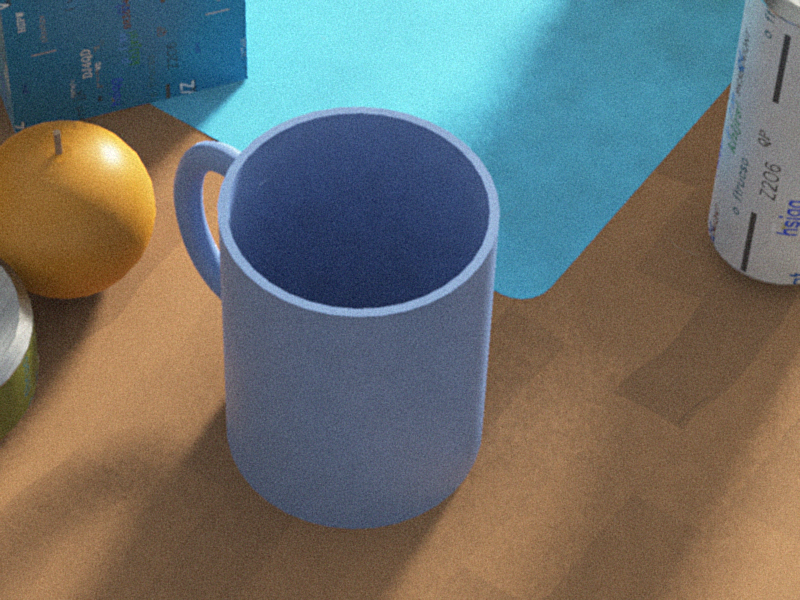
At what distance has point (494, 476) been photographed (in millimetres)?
902

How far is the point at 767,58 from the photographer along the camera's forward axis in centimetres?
88.0

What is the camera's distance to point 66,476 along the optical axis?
898 millimetres

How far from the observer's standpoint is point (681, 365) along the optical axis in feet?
3.069

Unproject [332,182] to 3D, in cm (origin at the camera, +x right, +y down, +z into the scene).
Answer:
(-2.2, -3.9, 88.0)

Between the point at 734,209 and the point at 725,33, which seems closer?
the point at 734,209

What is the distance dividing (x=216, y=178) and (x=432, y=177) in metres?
0.143

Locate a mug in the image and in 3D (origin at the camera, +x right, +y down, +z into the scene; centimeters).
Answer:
(348, 375), at (-1.6, 2.3, 82.4)

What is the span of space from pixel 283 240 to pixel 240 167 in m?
0.057

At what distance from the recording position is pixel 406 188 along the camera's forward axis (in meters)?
0.879

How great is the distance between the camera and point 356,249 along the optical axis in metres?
0.908

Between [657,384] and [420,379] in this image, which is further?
[657,384]

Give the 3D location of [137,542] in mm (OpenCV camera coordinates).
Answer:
(-87, 80, 881)

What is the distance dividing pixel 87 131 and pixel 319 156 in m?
0.100

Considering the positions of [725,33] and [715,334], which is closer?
[715,334]

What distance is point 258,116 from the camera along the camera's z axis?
1.007 metres

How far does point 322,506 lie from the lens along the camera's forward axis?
87.9cm
